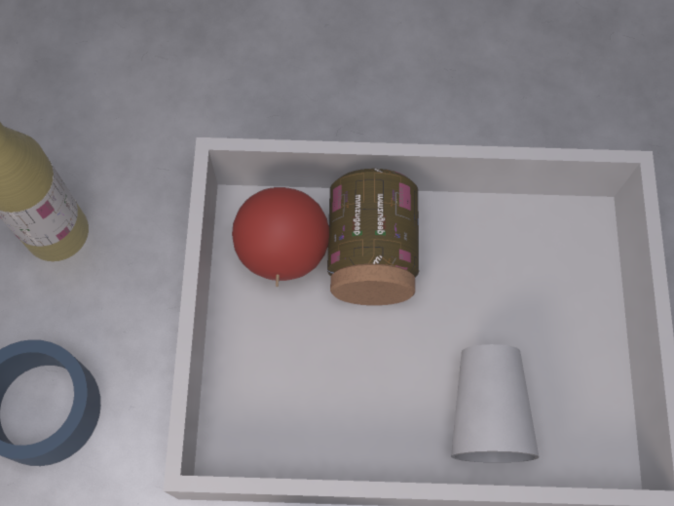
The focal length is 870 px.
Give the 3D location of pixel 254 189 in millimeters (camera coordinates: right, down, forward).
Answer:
(-78, -60, 821)

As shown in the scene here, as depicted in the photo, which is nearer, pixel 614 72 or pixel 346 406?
pixel 346 406

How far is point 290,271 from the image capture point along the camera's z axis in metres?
0.727

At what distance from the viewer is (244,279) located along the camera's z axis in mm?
789

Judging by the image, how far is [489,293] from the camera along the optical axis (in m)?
0.789

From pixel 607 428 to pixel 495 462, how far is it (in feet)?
0.337

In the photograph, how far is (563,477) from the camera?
0.733m

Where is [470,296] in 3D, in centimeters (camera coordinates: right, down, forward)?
(12.1, 4.0, 78.8)

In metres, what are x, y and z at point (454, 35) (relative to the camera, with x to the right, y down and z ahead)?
(0.120, -0.223, 0.889)

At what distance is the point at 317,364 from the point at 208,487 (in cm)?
15.6

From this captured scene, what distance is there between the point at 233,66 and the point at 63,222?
0.800ft

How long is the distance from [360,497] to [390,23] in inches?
19.03

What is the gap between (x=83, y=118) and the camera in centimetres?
84.7

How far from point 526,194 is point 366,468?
298 mm

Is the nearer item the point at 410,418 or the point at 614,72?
the point at 410,418

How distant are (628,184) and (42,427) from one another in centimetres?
56.0

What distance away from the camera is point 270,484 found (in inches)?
25.86

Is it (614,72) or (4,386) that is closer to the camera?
(4,386)

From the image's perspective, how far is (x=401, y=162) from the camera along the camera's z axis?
76.8 cm

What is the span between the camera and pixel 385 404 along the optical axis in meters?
0.752

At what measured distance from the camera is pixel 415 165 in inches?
30.42
